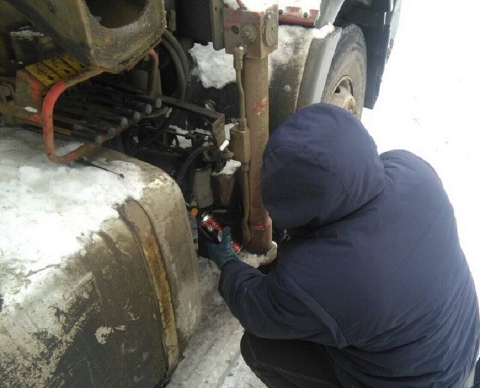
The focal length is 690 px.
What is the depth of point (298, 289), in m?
2.139
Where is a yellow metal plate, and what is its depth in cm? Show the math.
Position in the image: (55, 69)
Opposite edges: (29, 72), (84, 65)
Span in pixels = √((84 - 29)² + (72 - 65)²) = 55 px
Physical span ≈ 16.9 cm
Distance = focal length × physical span / span in pixels = 690 × 16.9 / 55 = 212.0 cm
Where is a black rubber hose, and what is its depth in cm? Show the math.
Position in the image: (177, 68)
Opposite edges: (167, 40), (184, 98)
Span in pixels = √((184 - 167)² + (98 - 40)²) = 60 px
Physical span ≈ 22.3 cm
Distance = focal length × physical span / span in pixels = 690 × 22.3 / 60 = 256.4 cm
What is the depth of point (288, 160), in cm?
203.5
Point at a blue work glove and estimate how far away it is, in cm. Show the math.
Position in the image: (222, 250)
Opposite edges: (219, 267), (227, 226)
Span in pixels = √((227 - 219)² + (267 - 226)²) = 42 px
Physical span ≈ 16.8 cm
Distance = focal length × physical span / span in pixels = 690 × 16.8 / 42 = 276.0 cm
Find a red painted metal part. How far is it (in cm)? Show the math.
Position in the image: (49, 118)
Opposite edges: (56, 162), (66, 79)
Span in pixels = √((66 - 56)² + (162 - 79)²) = 84 px
Physical span ≈ 24.6 cm
Distance = focal length × physical span / span in pixels = 690 × 24.6 / 84 = 202.1 cm
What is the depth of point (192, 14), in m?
2.501
